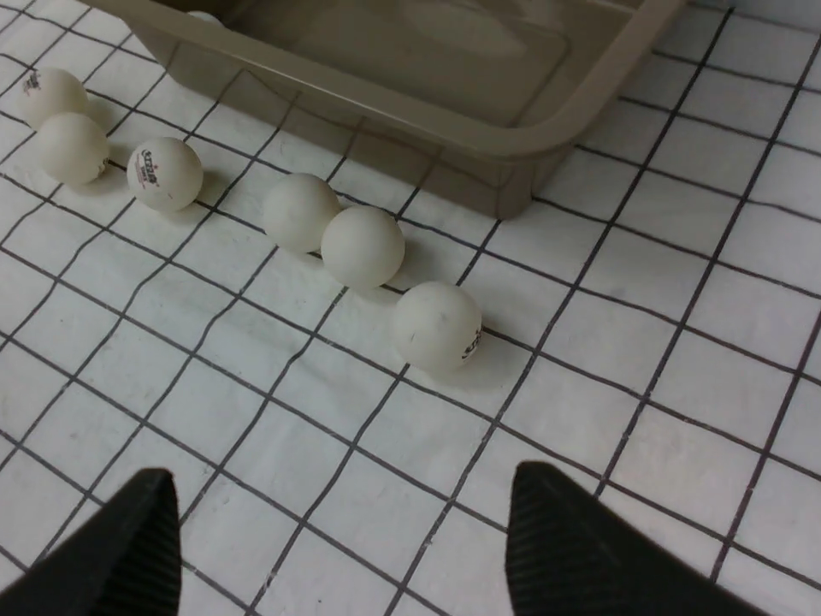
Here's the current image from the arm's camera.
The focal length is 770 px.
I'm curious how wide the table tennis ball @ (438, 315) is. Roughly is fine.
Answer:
The table tennis ball @ (438, 315): about 32 millimeters.
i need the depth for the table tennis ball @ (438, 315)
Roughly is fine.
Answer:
The table tennis ball @ (438, 315) sits about 272 millimeters away.
